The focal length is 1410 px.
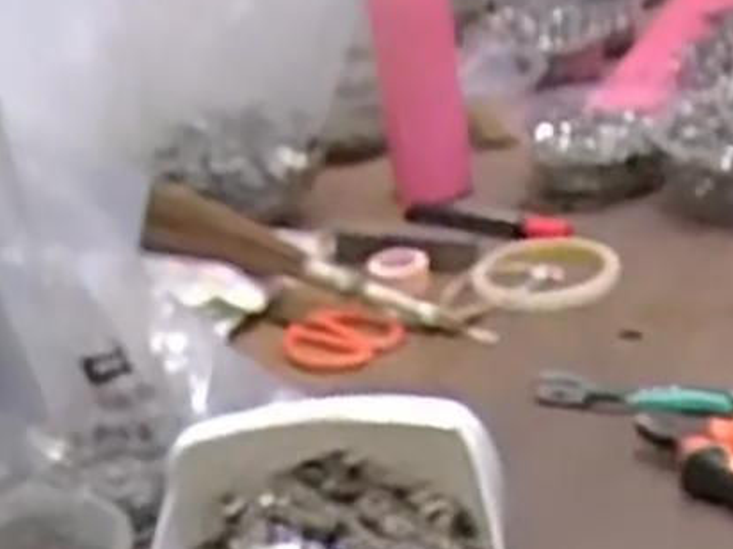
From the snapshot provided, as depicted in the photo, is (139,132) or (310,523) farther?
(139,132)

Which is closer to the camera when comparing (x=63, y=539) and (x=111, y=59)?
(x=63, y=539)

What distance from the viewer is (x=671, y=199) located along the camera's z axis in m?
0.992

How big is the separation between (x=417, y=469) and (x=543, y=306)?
27.7cm

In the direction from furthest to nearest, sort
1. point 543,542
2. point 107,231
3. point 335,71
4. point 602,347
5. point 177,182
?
1. point 335,71
2. point 177,182
3. point 602,347
4. point 107,231
5. point 543,542

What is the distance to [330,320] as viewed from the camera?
2.896ft

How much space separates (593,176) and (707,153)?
9.5cm

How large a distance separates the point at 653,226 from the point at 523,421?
0.248 m

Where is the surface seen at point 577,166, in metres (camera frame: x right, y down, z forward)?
(0.158, -0.081, 1.052)

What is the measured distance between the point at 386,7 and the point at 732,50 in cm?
36.6

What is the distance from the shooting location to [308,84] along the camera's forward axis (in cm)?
132.0

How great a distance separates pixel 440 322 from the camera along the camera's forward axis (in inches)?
34.74

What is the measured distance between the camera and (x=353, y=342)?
2.876ft

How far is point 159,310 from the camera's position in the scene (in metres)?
0.786

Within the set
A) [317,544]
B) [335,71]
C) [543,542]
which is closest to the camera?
[317,544]

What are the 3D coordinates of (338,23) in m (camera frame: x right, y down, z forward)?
(-0.024, -0.218, 1.236)

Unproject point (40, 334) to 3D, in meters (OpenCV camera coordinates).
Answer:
(-0.154, 0.028, 0.687)

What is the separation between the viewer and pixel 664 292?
2.873ft

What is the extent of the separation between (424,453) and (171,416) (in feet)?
0.598

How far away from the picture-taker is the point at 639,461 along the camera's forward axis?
2.289 ft

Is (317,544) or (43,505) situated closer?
(317,544)

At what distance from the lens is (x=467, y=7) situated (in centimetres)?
159.1

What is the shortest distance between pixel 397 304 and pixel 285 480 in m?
0.273
